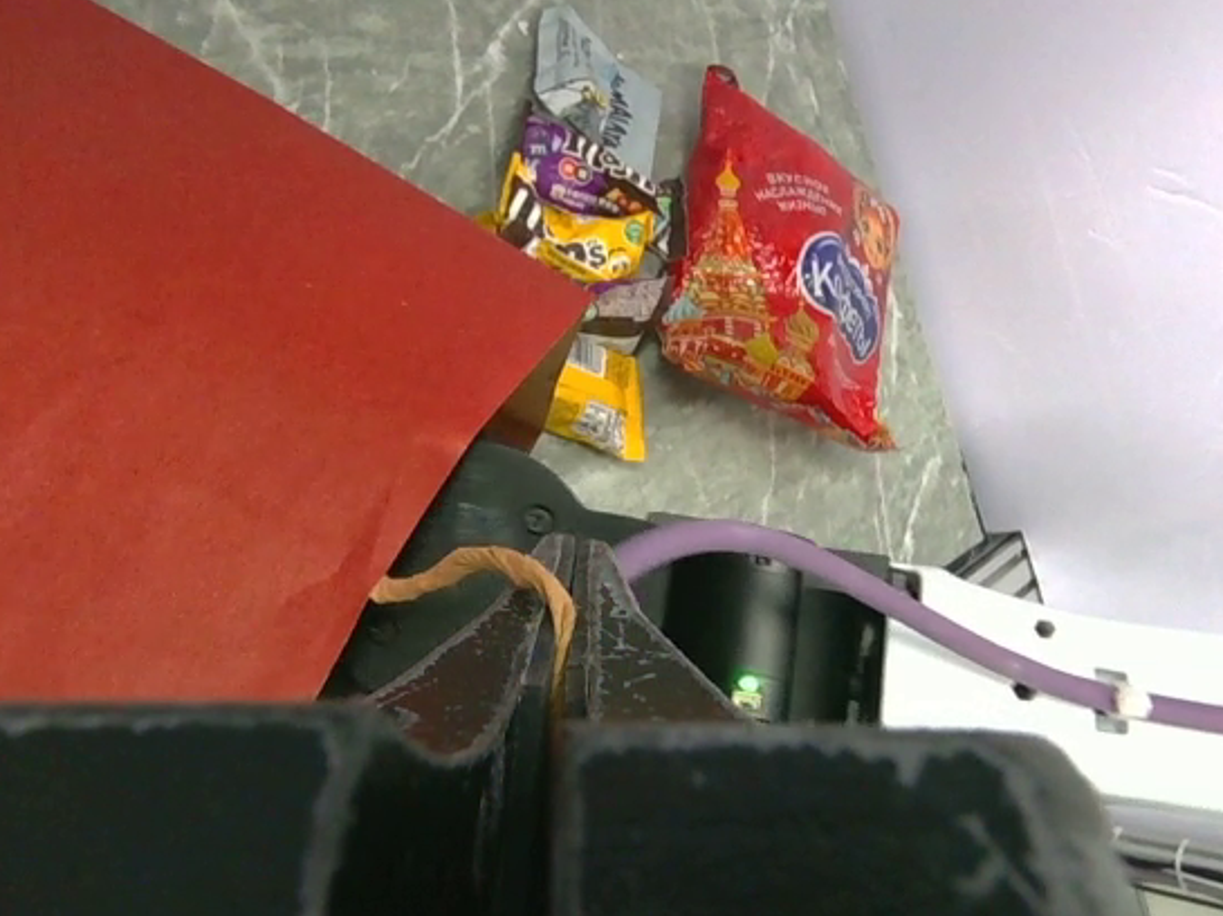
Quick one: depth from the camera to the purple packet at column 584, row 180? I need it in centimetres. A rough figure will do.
51 cm
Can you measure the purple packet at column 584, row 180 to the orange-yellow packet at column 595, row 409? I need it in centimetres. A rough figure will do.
14 cm
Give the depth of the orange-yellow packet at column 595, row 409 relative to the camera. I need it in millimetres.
495 mm
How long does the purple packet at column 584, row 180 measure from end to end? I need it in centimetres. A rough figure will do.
8 cm
